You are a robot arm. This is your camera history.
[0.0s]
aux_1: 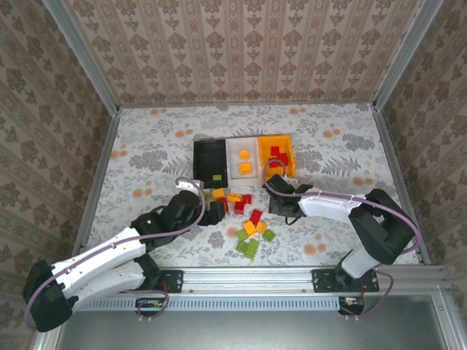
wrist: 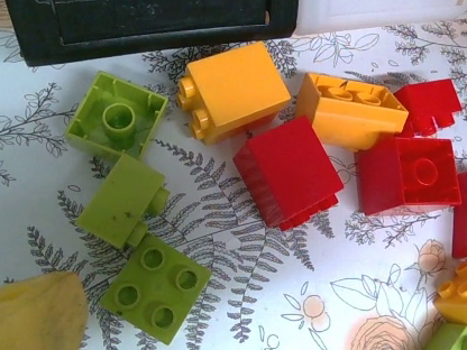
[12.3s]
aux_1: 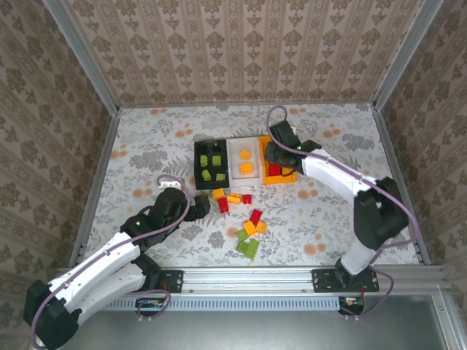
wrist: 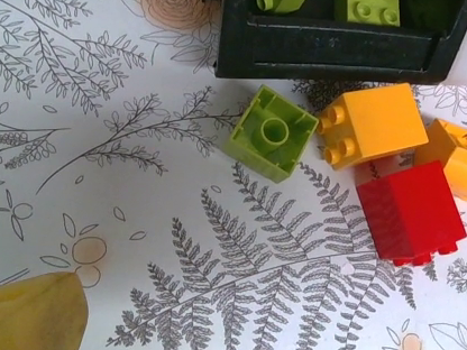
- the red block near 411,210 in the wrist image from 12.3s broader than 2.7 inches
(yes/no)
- no
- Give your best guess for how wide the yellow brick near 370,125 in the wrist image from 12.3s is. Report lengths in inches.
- 1.3 inches wide.
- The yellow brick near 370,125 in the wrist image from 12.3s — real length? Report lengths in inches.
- Roughly 2.0 inches.
